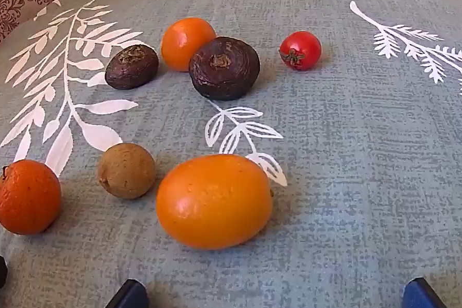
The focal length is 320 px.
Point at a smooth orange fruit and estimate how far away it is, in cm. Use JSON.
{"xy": [213, 202], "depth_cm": 10.6}
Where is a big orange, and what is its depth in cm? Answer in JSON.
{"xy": [188, 34], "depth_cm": 18.0}
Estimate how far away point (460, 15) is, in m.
0.265
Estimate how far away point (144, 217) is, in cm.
13.4
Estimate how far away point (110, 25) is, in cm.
27.2
